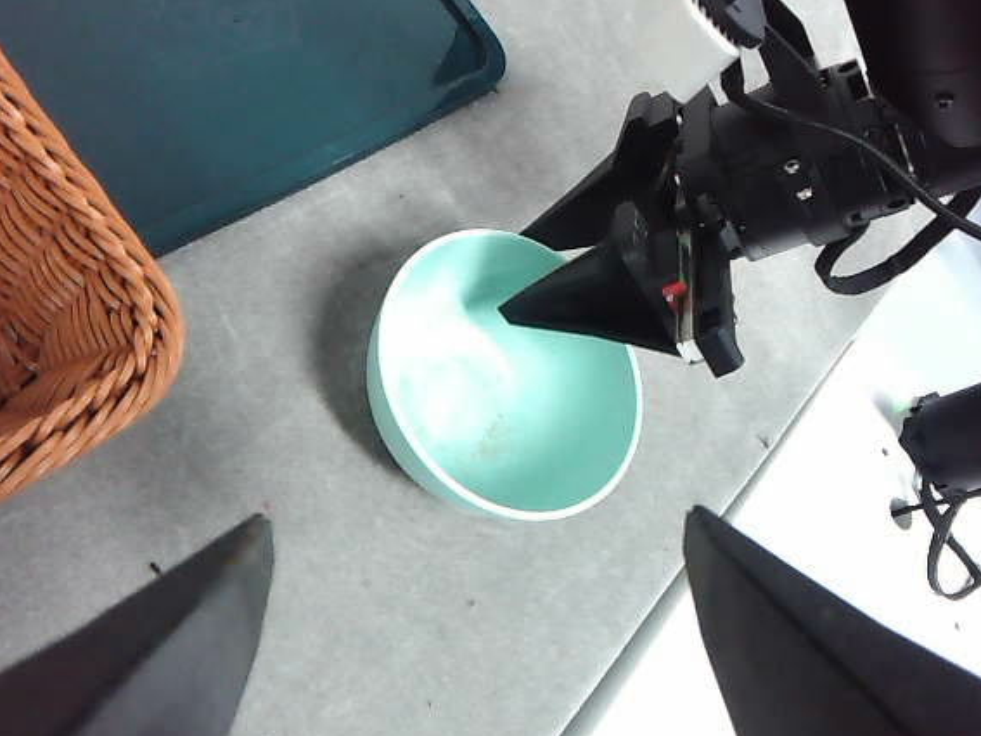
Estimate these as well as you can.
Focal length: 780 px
jaw tips to the basket @ column 51, row 329 forward along the approach axis: 13.7 centimetres.
the basket @ column 51, row 329 side-to-side offset from the jaws: 14.1 centimetres to the left.
